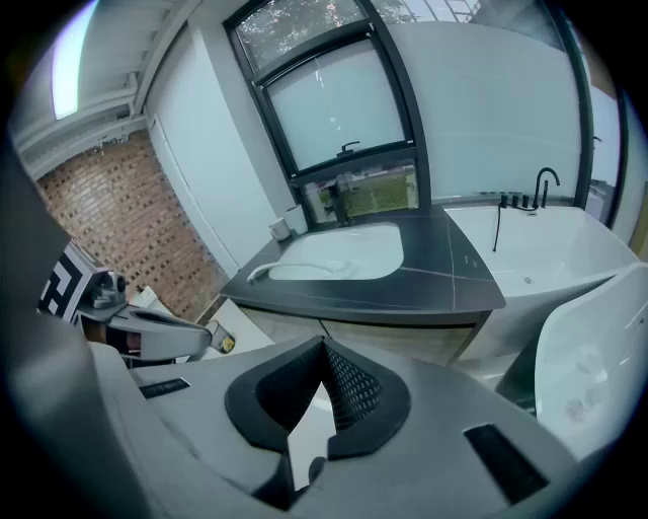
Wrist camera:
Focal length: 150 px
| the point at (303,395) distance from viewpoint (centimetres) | 8 |
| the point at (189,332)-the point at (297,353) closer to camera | point at (297,353) |
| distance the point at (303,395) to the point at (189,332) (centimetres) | 12 |
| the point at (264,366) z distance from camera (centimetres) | 6 |
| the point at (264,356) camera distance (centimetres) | 7 |
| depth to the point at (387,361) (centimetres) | 7 |
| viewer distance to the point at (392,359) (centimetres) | 7 |
